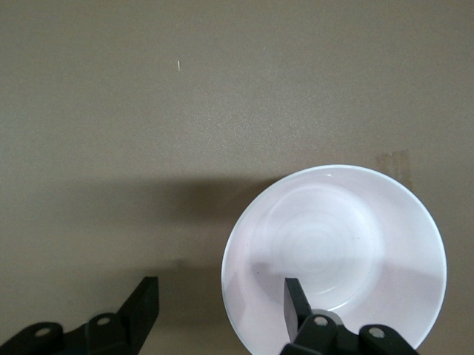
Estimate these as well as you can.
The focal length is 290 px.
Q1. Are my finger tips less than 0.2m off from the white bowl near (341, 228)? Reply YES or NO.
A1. YES

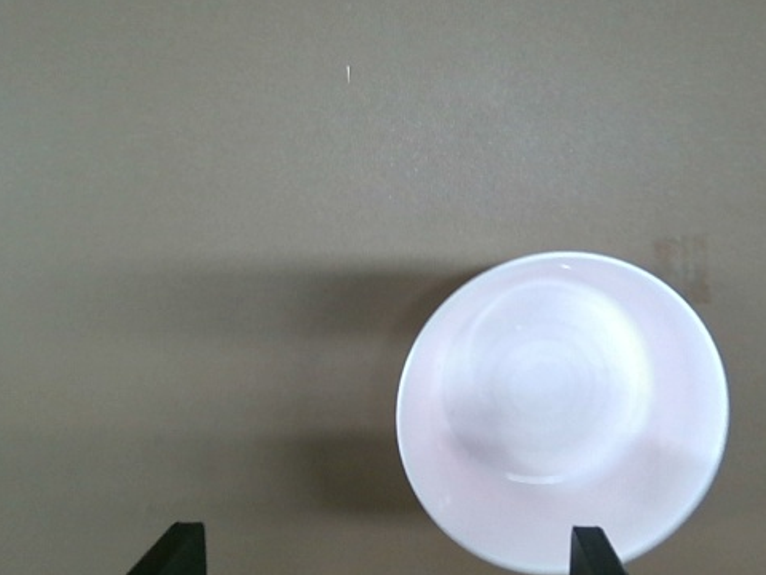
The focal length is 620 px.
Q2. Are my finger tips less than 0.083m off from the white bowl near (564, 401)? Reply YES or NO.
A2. NO

